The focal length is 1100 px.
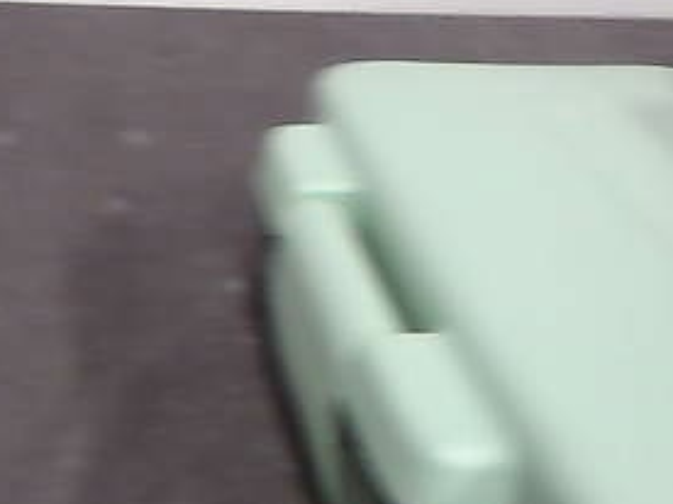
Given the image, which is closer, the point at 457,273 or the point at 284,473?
the point at 457,273

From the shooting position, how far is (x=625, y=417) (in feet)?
0.80

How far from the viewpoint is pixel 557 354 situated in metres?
0.26

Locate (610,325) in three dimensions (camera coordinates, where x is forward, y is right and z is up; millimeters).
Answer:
(276, 67, -18)

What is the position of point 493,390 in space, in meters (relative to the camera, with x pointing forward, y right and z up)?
(0.254, 0.036, -0.032)

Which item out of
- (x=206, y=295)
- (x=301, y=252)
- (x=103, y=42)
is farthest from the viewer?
(x=103, y=42)

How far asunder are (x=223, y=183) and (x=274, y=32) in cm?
21.1

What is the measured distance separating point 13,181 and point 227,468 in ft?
0.68

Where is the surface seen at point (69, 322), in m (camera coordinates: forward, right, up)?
(0.396, -0.097, -0.026)

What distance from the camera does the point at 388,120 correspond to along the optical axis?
0.37 metres

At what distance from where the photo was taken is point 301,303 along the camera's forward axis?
325 millimetres

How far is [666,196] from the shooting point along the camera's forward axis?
0.34 m

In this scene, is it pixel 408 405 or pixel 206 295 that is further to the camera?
pixel 206 295

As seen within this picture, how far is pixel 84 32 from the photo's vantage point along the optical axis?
25.85 inches

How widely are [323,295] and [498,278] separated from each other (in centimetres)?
5.0

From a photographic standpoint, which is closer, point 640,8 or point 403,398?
point 403,398

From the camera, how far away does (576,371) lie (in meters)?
0.26

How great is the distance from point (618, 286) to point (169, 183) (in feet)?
0.86

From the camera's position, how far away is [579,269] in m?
0.30

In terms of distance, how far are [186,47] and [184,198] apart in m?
0.19

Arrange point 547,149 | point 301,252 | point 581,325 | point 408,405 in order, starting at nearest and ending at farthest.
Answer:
point 408,405, point 581,325, point 301,252, point 547,149

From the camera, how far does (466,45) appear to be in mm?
707

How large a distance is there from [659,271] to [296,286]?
0.10 meters
